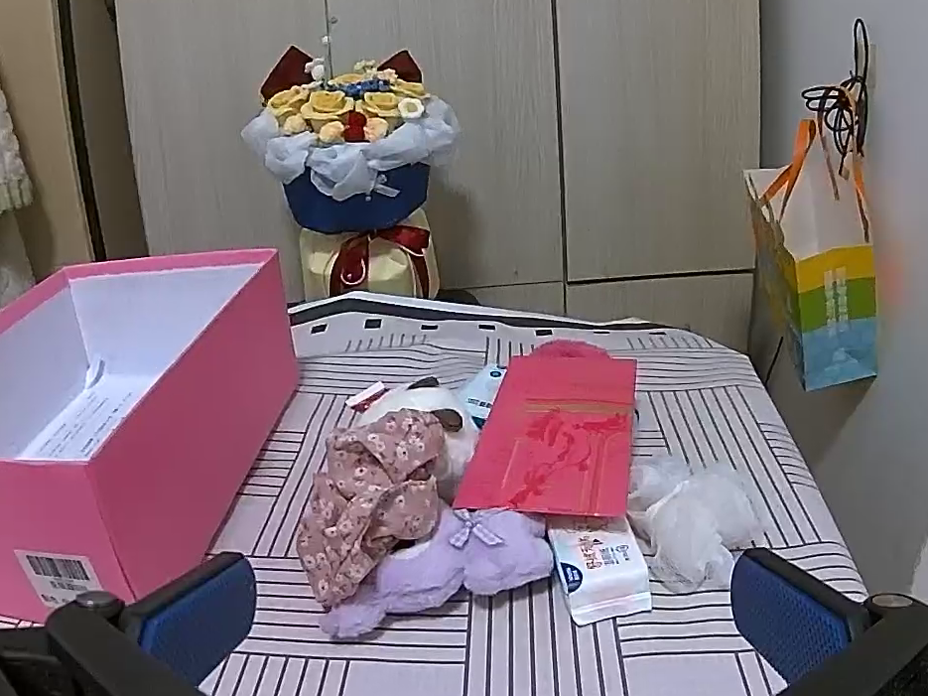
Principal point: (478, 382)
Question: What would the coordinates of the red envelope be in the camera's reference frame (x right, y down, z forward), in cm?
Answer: (4.1, 2.5, 44.1)

